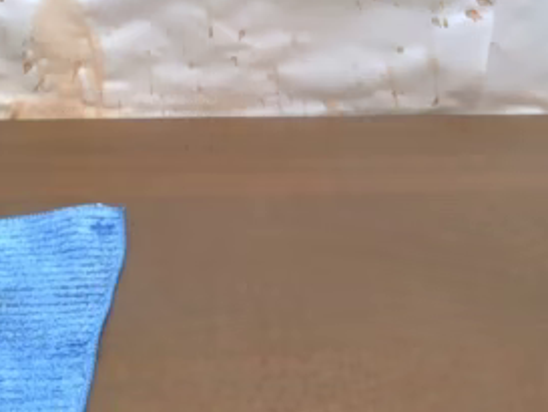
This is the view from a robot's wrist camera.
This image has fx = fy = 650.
Input: The spot at x=306, y=346 or the spot at x=518, y=103, farther from camera?
A: the spot at x=306, y=346 B: the spot at x=518, y=103
Output: B
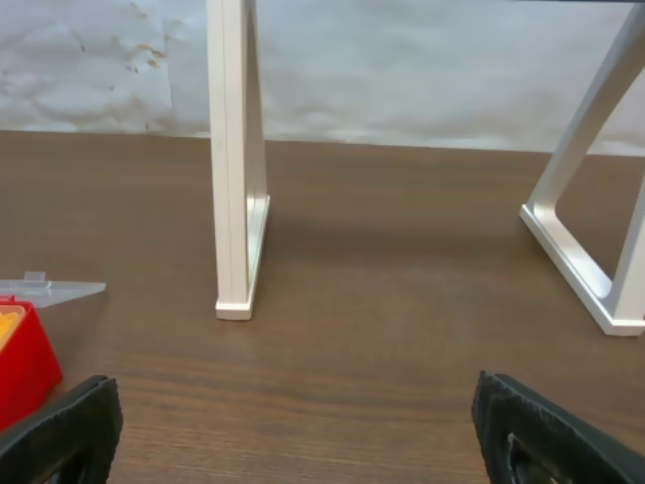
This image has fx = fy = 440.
Input: The spot at x=594, y=198 or the spot at x=536, y=219, farther from camera?
A: the spot at x=536, y=219 B: the spot at x=594, y=198
Output: B
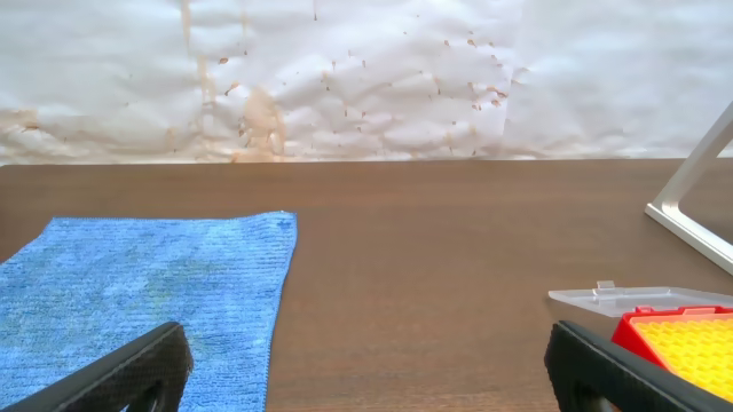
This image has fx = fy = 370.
Input: The spot at x=731, y=131 or the spot at x=182, y=72, farther from camera?
A: the spot at x=731, y=131 B: the spot at x=182, y=72
Output: B
